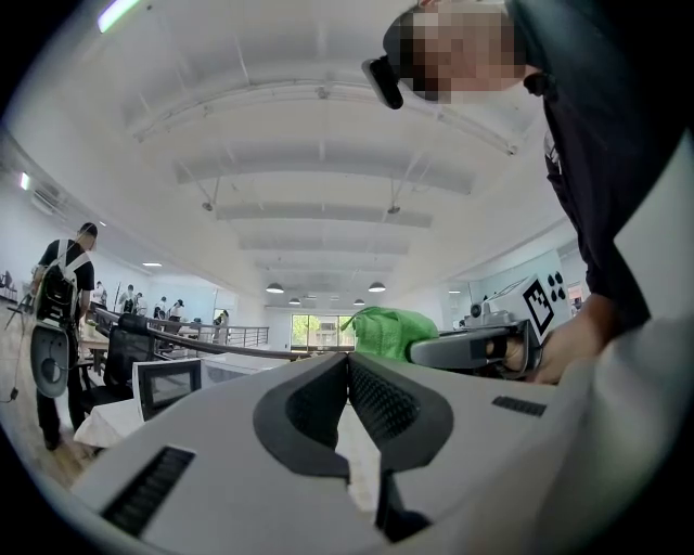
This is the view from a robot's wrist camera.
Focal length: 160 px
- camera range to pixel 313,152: 2.143 metres.
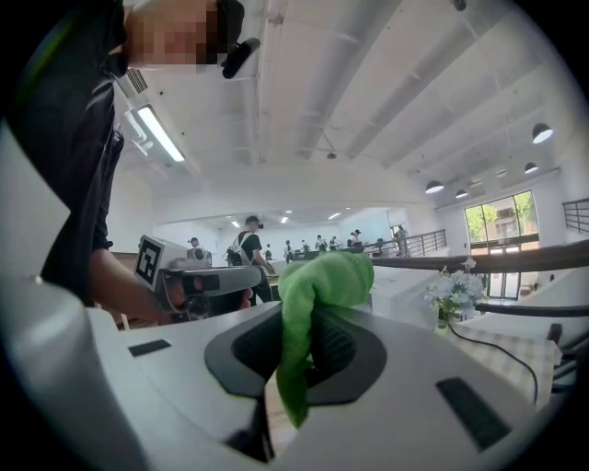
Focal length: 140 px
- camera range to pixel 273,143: 2.641 metres.
